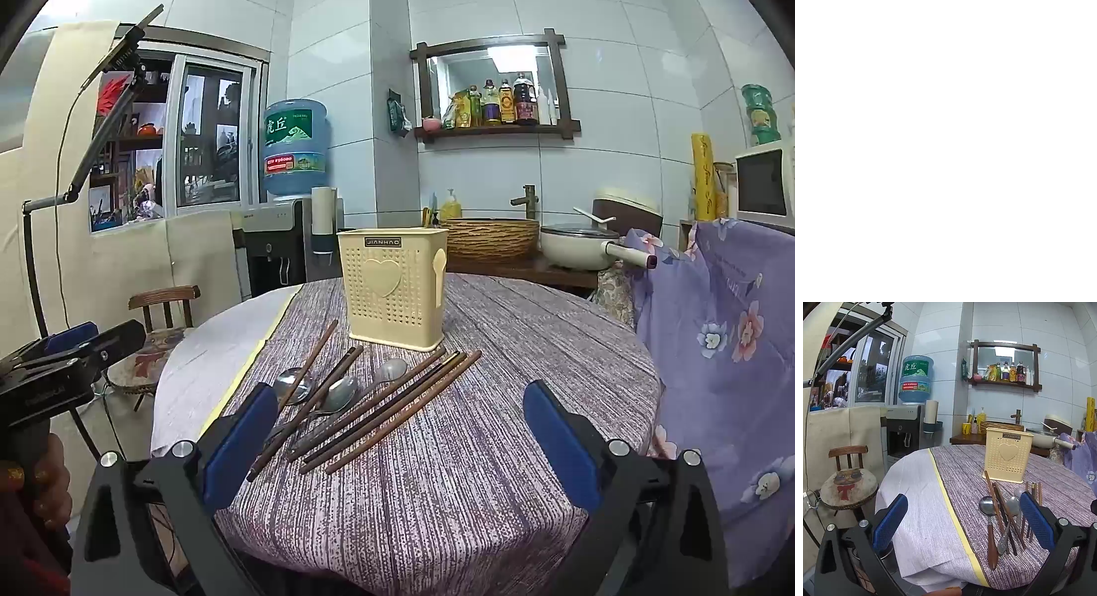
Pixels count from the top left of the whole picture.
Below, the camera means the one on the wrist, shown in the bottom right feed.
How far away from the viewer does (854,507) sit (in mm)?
408

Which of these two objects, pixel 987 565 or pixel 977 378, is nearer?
pixel 987 565

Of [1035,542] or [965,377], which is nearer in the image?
[1035,542]

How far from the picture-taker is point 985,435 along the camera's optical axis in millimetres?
1085

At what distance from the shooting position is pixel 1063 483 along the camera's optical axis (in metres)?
0.359

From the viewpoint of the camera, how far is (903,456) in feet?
3.510

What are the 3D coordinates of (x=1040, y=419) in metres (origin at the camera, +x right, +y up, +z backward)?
(0.915, 0.318, -1.175)

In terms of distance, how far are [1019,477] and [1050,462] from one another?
364 millimetres

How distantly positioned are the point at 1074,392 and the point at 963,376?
120.9 centimetres

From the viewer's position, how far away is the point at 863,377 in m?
0.814

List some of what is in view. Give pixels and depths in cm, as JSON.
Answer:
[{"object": "white cloth", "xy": [922, 506], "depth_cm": 27.6}, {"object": "cream perforated utensil holder", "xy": [1008, 456], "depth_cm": 37.3}, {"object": "wooden chair", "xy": [849, 483], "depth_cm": 49.8}]

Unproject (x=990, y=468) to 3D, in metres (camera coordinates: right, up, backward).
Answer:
(0.122, -0.057, -0.404)

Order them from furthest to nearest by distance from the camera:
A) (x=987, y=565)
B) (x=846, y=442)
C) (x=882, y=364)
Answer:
(x=882, y=364)
(x=846, y=442)
(x=987, y=565)

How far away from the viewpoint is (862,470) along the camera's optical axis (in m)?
0.649

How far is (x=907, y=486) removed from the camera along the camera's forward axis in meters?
0.347

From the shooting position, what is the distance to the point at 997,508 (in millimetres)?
244

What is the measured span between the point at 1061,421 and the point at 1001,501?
1135mm

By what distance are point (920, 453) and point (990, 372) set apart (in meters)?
1.102
